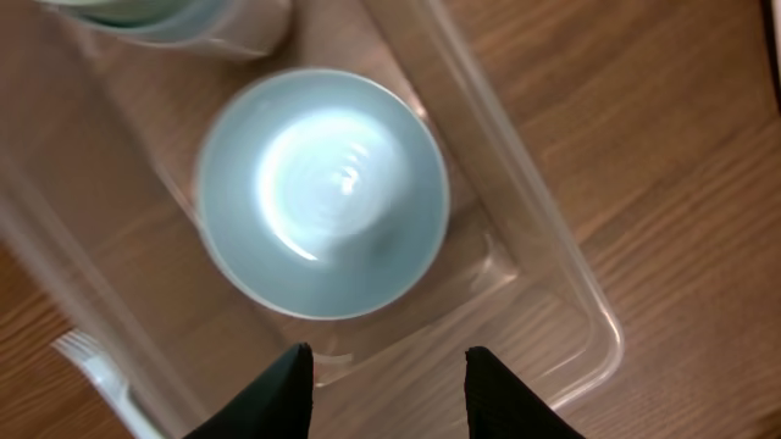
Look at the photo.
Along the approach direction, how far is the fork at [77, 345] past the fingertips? 5.2 inches
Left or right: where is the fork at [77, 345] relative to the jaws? Left
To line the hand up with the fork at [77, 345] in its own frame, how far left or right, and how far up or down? Left 8.5 inches, down 4.9 inches
